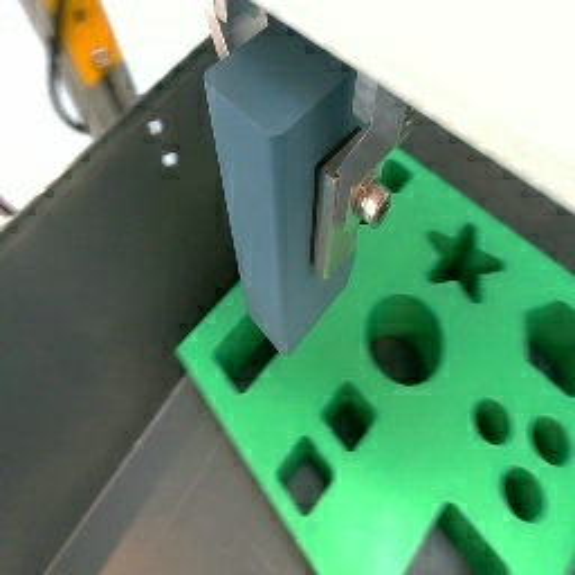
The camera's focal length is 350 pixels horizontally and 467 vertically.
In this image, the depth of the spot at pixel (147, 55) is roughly 53 cm.
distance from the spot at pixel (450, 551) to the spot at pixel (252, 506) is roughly 13 cm
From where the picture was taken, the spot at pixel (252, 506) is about 25 cm away.
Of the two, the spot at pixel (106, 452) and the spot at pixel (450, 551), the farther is the spot at pixel (106, 452).
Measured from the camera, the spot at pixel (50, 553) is 24 cm away.
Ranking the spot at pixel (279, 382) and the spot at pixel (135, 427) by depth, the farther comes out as the spot at pixel (135, 427).
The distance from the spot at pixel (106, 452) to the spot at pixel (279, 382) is 14 cm.
